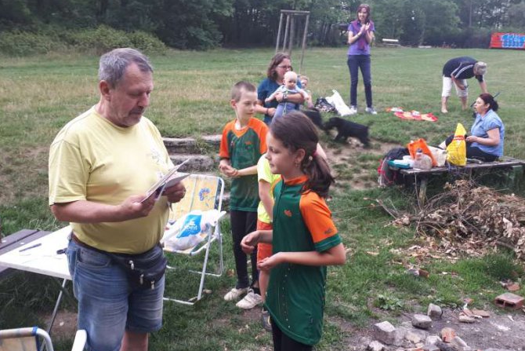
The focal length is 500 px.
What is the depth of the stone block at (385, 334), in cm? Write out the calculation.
Endpoints: (386, 320), (386, 344)
Actual size ≈ 18.1 cm
Apparent size = 344 − 320 = 24 px
Depth = focal length × actual size ÷ apparent size = 500 × 18.1 ÷ 24 = 377.1 cm
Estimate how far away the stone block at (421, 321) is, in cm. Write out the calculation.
Endpoints: (411, 321), (432, 321)
Actual size ≈ 16.5 cm
Apparent size = 432 − 411 = 21 px
Depth = focal length × actual size ÷ apparent size = 500 × 16.5 ÷ 21 = 392.9 cm
